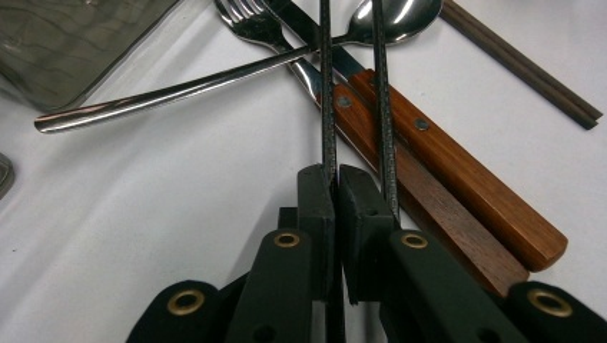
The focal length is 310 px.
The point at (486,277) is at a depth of 9.5 centimetres.
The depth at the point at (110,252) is 10.4 centimetres.
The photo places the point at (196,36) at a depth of 15.3 centimetres.
